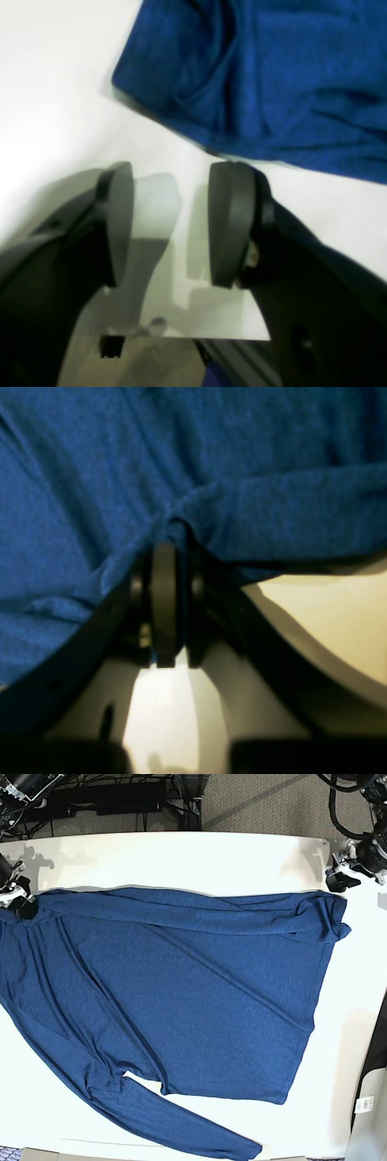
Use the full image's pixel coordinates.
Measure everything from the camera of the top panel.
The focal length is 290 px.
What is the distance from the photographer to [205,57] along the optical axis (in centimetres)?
14.5

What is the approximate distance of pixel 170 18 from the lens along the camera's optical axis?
0.450 ft

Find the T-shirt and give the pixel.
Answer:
[341, 70]

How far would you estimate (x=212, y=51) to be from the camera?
145 mm

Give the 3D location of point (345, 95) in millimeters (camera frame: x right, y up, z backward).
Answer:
(84, 54, -167)

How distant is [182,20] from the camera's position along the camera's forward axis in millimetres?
139

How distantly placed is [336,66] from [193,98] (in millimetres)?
80

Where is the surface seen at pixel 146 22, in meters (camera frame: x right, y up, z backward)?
(-0.022, 0.079, -0.134)

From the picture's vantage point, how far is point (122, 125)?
14.3cm

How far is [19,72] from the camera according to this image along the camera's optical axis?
0.126 metres

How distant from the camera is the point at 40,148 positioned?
0.132 meters

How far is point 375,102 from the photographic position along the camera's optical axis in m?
0.172
